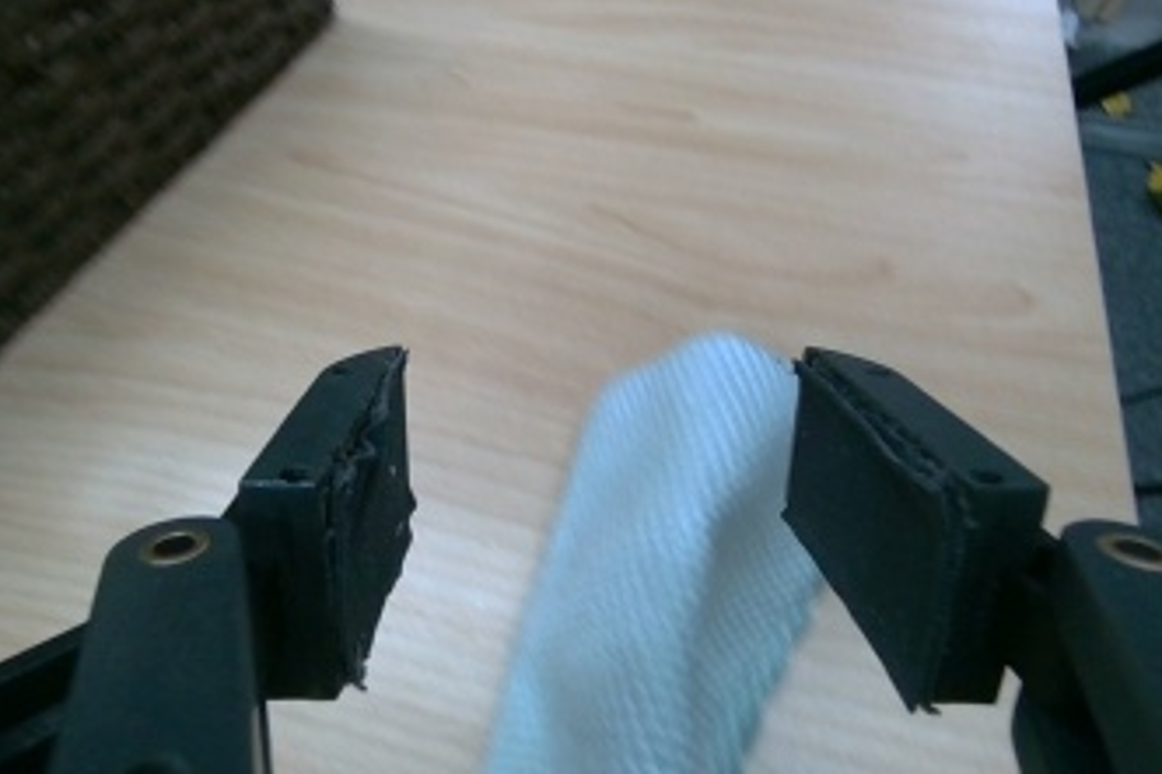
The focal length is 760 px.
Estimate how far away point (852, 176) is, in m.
0.268
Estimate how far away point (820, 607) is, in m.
0.185
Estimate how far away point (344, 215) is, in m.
0.267
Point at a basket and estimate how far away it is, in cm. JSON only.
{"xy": [54, 92], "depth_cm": 23.2}
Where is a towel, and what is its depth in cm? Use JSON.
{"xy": [652, 579], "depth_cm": 16.3}
